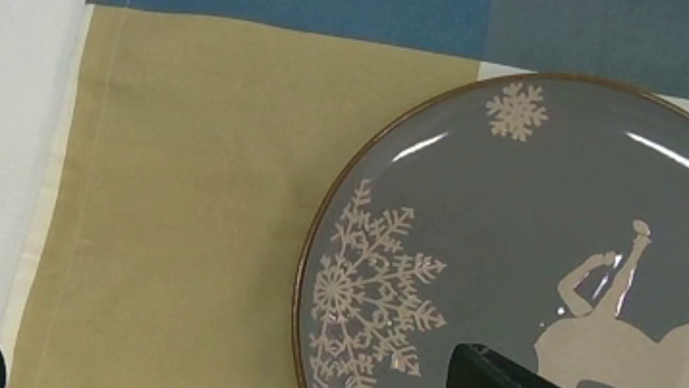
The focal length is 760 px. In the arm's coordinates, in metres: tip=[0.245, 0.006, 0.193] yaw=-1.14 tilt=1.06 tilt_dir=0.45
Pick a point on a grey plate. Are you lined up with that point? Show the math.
Grey plate: at (560, 319)
Spot straight below the gripper: (255, 382)
Gap right in the picture ~ 0.129 m
Gap up in the picture ~ 0.025 m
Picture right, in the arm's axes = (cos(yaw), sin(yaw)) = (cos(-1.14), sin(-1.14)) = (0.418, -0.909)
Picture up, in the arm's axes = (-sin(yaw), cos(yaw)) = (0.909, 0.418)
Move = gap right * picture right + gap up * picture up = 0.129 * (0.418, -0.909) + 0.025 * (0.909, 0.418) = (0.077, -0.107) m
Goal = tip + move = (0.245, 0.006) + (0.077, -0.107) = (0.322, -0.101) m
Length of the move = sqrt(0.077**2 + (-0.107)**2) = 0.132 m
Lined up (within 0.02 m)? 0.132 >= 0.02, so no
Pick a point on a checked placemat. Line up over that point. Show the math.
Checked placemat: at (184, 222)
Spot straight below the gripper: (255, 382)
Gap right in the picture ~ -0.031 m
Gap up in the picture ~ 0.069 m
Picture right, in the arm's axes = (cos(yaw), sin(yaw)) = (cos(-1.14), sin(-1.14)) = (0.418, -0.909)
Picture up, in the arm's axes = (-sin(yaw), cos(yaw)) = (0.909, 0.418)
Move = gap right * picture right + gap up * picture up = -0.031 * (0.418, -0.909) + 0.069 * (0.909, 0.418) = (0.050, 0.057) m
Goal = tip + move = (0.245, 0.006) + (0.050, 0.057) = (0.295, 0.063) m
Length of the move = sqrt(0.050**2 + 0.057**2) = 0.076 m
Lined up before moving (within 0.02 m)? 0.076 >= 0.02, so no
